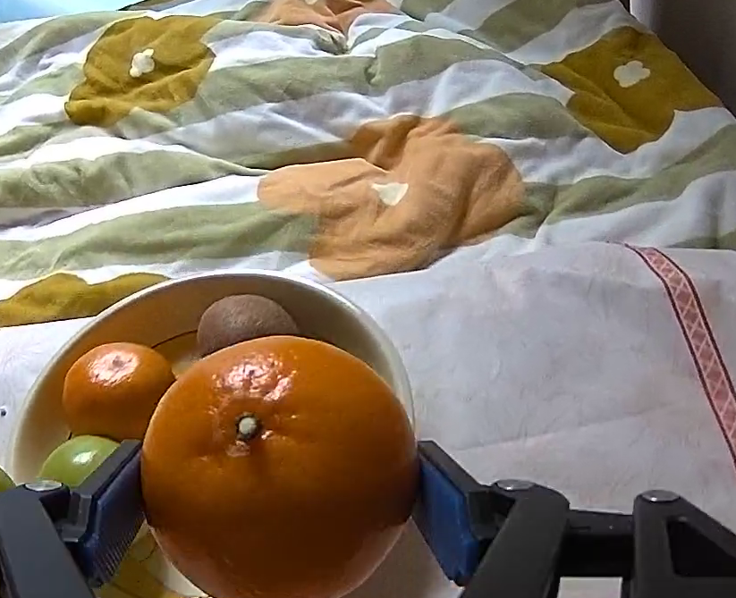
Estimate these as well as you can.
Out of the surface at x=473, y=321 and the surface at x=518, y=58, which is closer in?

the surface at x=473, y=321

How far away from the viewer does the surface at x=147, y=580 sit? Measure in centimeters. No need to be exact. Spell it out.

twenty-seven centimetres

Which is further off, the surface at x=520, y=531 or the surface at x=507, y=188?

the surface at x=507, y=188

how far the surface at x=109, y=319 from the surface at x=473, y=321
Measure in centimeters. No need to be exact. Spell it out.

twenty centimetres

Of the surface at x=101, y=308 and the surface at x=109, y=319, which one is farther from the camera?

the surface at x=101, y=308

What is the Euclidean distance between the surface at x=518, y=58 and the surface at x=520, y=531? Measure in centimeters. No need to be exact. Spell it out.

ninety-four centimetres

